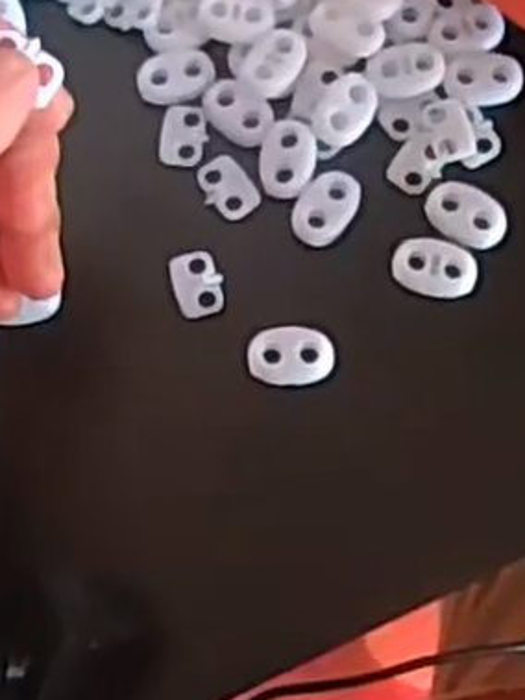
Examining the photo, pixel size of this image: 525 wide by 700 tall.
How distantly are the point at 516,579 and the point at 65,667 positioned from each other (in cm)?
34.6

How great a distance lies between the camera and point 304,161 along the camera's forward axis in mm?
359

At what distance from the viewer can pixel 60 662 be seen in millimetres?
276

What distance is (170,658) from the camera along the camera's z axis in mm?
367

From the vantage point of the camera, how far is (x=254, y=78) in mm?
359

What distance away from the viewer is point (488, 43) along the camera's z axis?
0.372 meters

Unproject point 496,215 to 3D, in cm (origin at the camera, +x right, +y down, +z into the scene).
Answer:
(6.5, -3.8, 35.6)

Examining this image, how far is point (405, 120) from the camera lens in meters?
0.366

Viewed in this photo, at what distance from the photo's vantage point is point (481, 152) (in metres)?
0.363

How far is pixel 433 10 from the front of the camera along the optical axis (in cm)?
37.3

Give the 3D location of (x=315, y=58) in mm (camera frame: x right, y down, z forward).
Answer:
(15, -85, 366)

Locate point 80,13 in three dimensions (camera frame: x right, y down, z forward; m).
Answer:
(-0.055, -0.101, 0.374)

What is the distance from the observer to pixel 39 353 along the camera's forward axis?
13.88 inches
